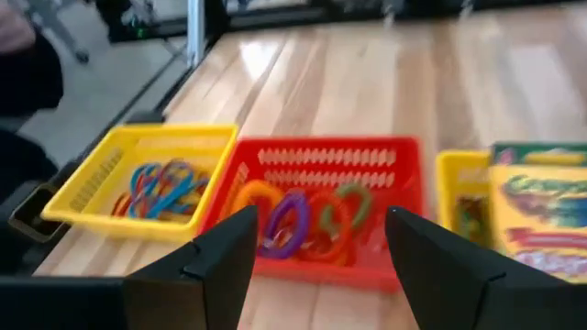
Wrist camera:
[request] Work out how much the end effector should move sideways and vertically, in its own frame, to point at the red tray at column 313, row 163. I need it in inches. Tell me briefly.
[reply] Move the gripper 0.2 in right and 1.4 in down.
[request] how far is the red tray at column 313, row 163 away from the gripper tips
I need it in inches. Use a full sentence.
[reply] Distance from the claw tips to the red tray at column 313, row 163 is estimated at 6.1 in.
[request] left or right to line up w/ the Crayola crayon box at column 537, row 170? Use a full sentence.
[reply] To grasp the Crayola crayon box at column 537, row 170, the jaws have to slide right.
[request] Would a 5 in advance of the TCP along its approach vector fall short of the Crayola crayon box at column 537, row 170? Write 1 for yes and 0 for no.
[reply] 0
